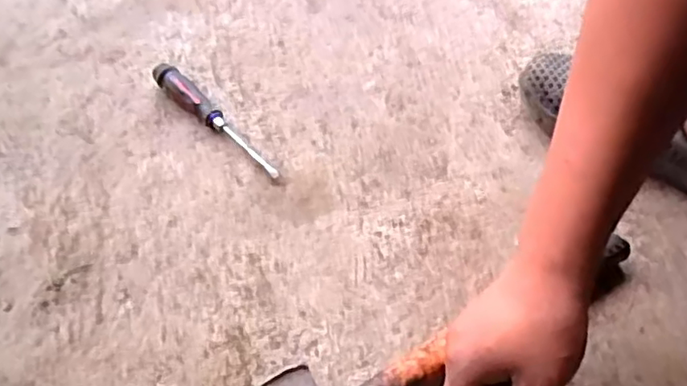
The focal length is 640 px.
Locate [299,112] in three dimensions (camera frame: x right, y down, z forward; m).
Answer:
(-0.045, -0.082, 0.651)

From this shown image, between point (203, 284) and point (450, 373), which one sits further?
point (203, 284)

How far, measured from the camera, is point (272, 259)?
1.796 feet

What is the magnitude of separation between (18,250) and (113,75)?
21.8 cm

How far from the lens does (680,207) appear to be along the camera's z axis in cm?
59.0

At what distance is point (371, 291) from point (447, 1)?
40.3 cm

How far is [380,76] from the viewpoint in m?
0.68

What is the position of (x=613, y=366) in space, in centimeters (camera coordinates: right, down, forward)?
(21.1, 13.6, 50.1)

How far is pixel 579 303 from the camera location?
1.276 ft

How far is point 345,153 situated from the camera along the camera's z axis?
0.62 metres

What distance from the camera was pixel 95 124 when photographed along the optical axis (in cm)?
63.6

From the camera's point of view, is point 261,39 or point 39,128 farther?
point 261,39

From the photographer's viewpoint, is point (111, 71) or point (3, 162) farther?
point (111, 71)

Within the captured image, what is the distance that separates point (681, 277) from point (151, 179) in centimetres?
47.8

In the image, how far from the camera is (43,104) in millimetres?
656

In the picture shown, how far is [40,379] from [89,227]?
5.36 inches

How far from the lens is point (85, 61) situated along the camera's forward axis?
0.69 metres

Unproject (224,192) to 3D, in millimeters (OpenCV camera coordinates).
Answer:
(-110, 0, 589)

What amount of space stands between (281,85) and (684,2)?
1.334ft

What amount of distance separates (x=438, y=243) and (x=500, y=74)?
0.766ft

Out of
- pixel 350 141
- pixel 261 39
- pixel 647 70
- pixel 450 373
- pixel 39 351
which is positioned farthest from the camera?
pixel 261 39

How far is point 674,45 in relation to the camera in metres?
0.36

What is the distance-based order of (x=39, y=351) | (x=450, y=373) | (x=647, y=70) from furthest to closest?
(x=39, y=351)
(x=450, y=373)
(x=647, y=70)
